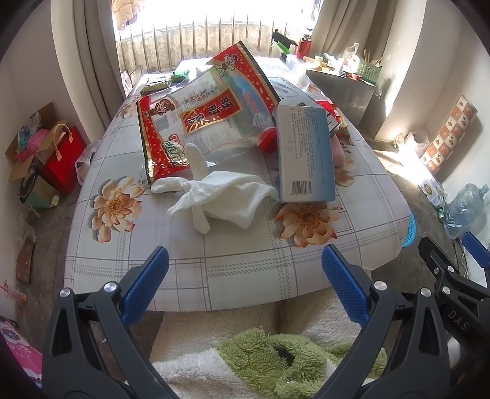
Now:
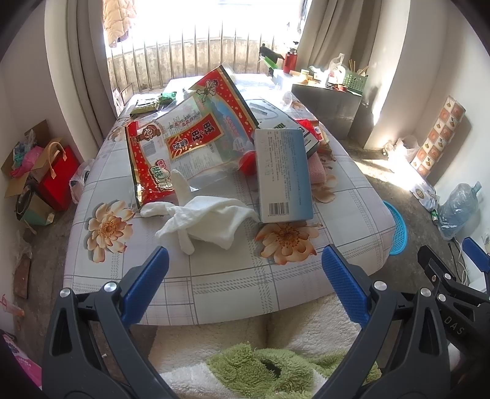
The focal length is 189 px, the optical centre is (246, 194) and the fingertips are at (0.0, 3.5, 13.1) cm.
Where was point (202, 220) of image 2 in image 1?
[220, 196]
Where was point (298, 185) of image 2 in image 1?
[321, 164]
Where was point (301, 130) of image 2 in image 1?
[323, 109]
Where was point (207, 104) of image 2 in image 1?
[225, 79]
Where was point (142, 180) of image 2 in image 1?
[154, 155]
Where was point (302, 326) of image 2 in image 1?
[318, 313]
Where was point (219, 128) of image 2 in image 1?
[238, 103]
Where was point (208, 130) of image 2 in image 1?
[226, 105]
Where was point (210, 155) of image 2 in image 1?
[227, 130]
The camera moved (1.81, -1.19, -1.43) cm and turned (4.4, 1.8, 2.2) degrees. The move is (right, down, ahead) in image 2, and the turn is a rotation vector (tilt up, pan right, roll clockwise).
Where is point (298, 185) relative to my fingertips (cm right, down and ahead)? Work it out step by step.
In image 1: (321, 164)
Lens distortion: too large to triangulate
Depth ≈ 24.7 cm
Right of the camera ≈ 7.0 cm
Down from the camera ≈ -1.3 cm
From the fingertips = (right, down, depth) − fingertips = (7.0, -1.3, 24.7) − (0.0, 3.5, 13.1) = (7.0, -4.8, 11.6) cm
Between the fingers? no
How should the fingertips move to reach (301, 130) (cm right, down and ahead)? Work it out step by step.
In image 1: (323, 109)
Lens distortion: too large to triangulate
Depth ≈ 25.9 cm
Right of the camera ≈ 8.1 cm
Down from the camera ≈ -9.5 cm
From the fingertips = (right, down, depth) − fingertips = (8.1, -9.5, 25.9) − (0.0, 3.5, 13.1) = (8.1, -13.0, 12.8) cm
Between the fingers? no
